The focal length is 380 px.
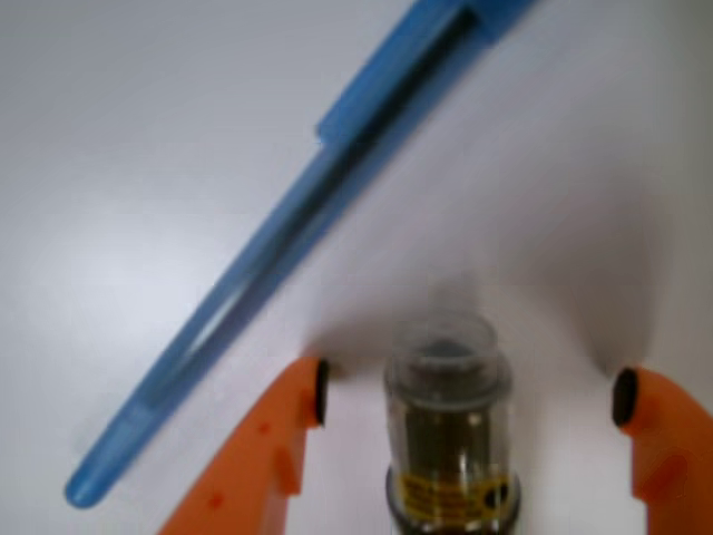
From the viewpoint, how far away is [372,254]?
0.203ft

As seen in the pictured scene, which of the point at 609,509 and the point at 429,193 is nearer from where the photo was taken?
the point at 429,193

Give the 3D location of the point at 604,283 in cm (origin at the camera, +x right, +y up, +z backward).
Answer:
(3.9, -0.2, -6.3)

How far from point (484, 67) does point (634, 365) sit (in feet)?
0.19

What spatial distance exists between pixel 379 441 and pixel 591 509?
5.0 centimetres

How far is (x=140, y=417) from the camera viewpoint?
6.7 centimetres

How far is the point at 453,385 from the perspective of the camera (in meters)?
0.05

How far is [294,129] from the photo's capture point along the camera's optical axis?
0.179ft

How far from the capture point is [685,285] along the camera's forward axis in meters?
0.06

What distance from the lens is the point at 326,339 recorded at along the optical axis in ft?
0.22

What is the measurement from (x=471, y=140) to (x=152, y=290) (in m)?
0.06

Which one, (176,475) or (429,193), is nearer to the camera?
(429,193)

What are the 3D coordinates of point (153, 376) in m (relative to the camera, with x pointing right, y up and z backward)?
(-0.037, -0.017, -0.065)

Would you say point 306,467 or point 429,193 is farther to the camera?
point 306,467

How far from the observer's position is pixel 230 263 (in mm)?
62

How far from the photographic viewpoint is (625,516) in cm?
8.3

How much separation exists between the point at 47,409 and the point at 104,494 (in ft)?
0.07

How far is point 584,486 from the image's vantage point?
0.262ft

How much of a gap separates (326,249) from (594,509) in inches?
3.20

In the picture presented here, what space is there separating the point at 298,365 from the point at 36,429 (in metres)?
0.06

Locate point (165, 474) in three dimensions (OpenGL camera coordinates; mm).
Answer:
(-43, -42, -80)
